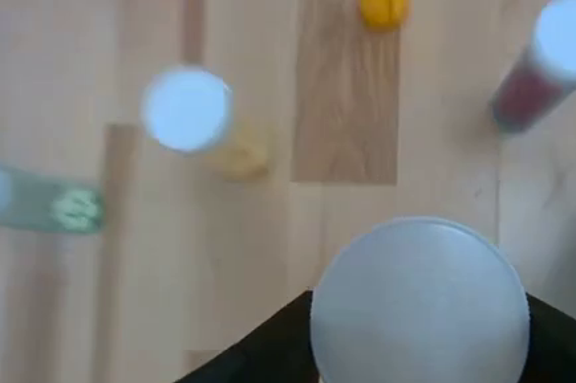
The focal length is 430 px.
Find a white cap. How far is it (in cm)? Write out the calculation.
Location: (422, 318)
Edge pixels: (311, 328), (528, 328)
Size in the image = 528 - 311 = 217 px
Physical size: about 4.4 cm
Depth = focal length * physical size / size in the image = 430 * 4.4 / 217 = 8.7 cm
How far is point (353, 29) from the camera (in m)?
0.20
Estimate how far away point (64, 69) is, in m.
0.20
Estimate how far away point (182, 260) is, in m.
0.19
